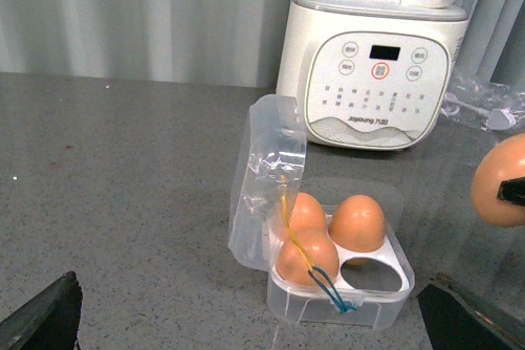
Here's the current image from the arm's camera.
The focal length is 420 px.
so is the egg at [520, 156] left of the tool tip or what
(A) No
(B) Yes
A
What's the along-axis gap between the gripper tips and the egg at [520, 156]?
(A) 0.031 m
(B) 0.092 m
(C) 0.160 m
(D) 0.053 m
C
